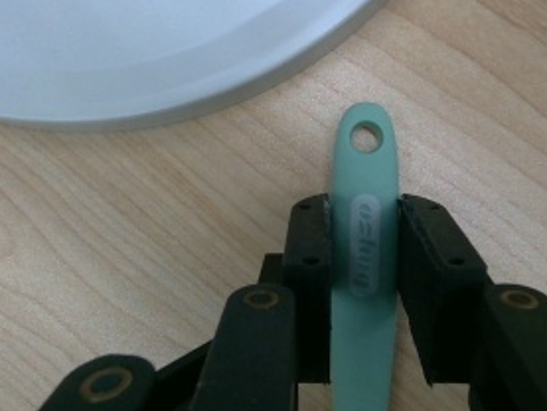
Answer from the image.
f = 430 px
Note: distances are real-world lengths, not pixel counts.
The vector from the spot at pixel (314, 74) to the spot at pixel (139, 186) has a length of 0.054 m.
Measured point to point, the spot at pixel (482, 155) and the spot at pixel (232, 99) are 0.066 m apart.
In camera coordinates, the spot at pixel (281, 34) has a depth of 0.101 m.
The vector from the spot at pixel (28, 4) to the spot at pixel (281, 34) has a length of 0.061 m.
The depth at the spot at pixel (482, 155) is 0.105 m.
The spot at pixel (28, 4) appears at a camera distance of 0.109 m.
